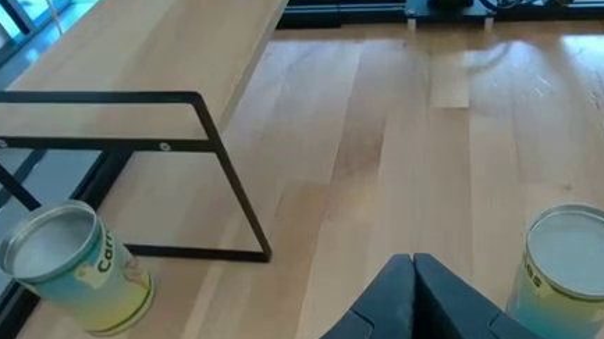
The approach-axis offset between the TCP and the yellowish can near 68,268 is 174 millimeters.
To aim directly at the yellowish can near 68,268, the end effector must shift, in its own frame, down.
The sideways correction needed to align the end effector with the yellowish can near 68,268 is 216 millimeters left.
